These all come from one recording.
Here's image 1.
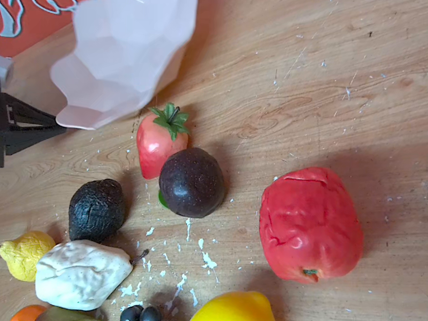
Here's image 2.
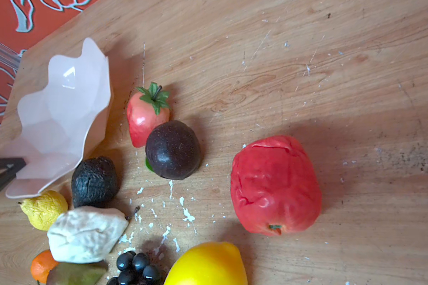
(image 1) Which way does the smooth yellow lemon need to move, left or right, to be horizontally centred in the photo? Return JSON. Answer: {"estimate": "right"}
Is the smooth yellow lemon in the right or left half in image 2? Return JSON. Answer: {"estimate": "left"}
